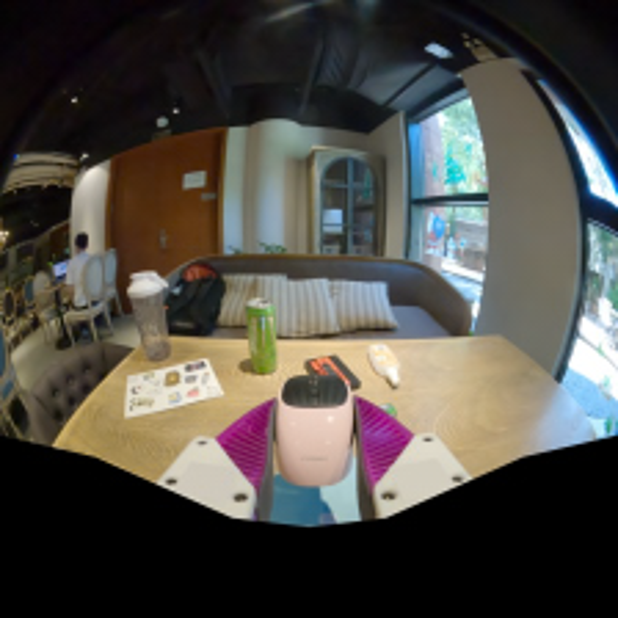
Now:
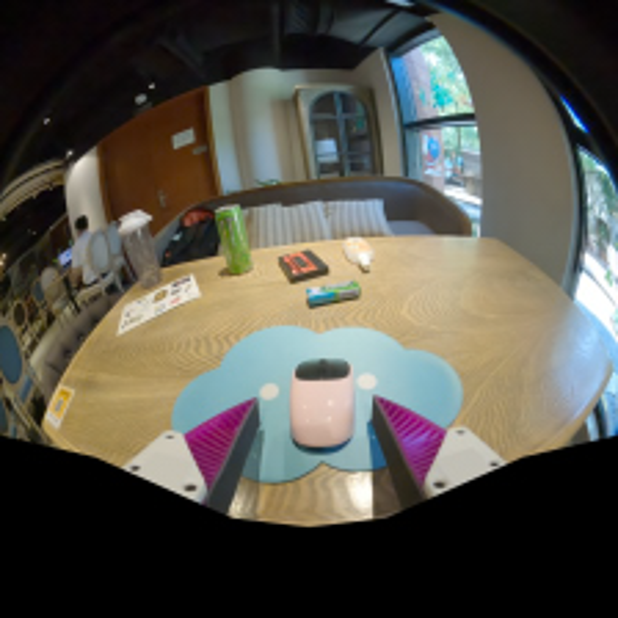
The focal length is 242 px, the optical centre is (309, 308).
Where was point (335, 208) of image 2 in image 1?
[340, 288]
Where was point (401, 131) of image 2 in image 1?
[408, 206]
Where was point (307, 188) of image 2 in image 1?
[314, 263]
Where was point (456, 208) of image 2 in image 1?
[459, 296]
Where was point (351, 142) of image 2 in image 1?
[356, 212]
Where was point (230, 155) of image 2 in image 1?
[237, 209]
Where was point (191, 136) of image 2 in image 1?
[203, 179]
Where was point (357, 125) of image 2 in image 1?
[363, 194]
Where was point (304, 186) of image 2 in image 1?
[312, 260]
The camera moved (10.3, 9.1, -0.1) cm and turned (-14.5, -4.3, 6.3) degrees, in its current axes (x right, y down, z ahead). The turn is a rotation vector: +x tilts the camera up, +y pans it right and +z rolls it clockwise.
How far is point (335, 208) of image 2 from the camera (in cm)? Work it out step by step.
Same point in image 1: (340, 288)
Lens distortion: too large to triangulate
Estimated depth ≈ 129.6 cm
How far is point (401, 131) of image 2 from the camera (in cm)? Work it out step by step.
Same point in image 1: (408, 206)
Lens distortion: too large to triangulate
Estimated depth ≈ 167.7 cm
